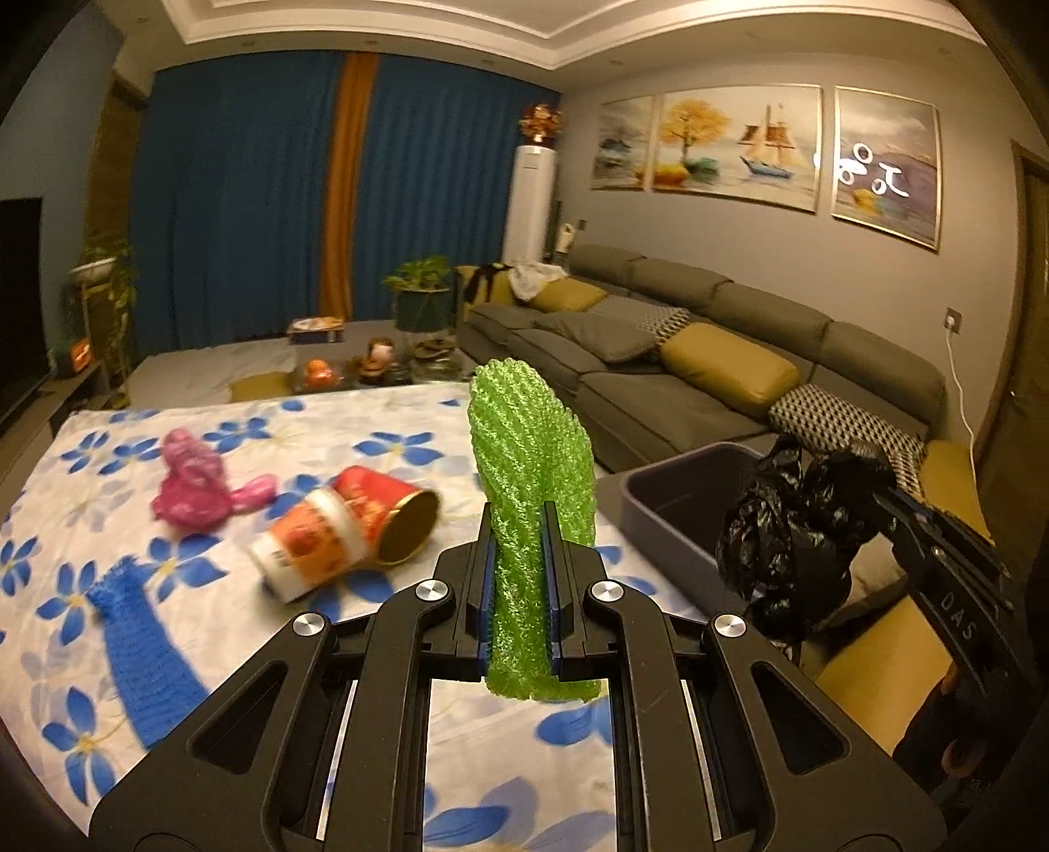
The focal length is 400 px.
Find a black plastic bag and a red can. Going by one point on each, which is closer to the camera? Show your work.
Black plastic bag: at (788, 542), depth ~ 13.7 cm
Red can: at (398, 513), depth ~ 28.5 cm
Compare the depths: 13.7 < 28.5
Closer to the camera: black plastic bag
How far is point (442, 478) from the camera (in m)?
0.41
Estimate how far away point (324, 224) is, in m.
2.51
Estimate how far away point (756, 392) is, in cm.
136.6
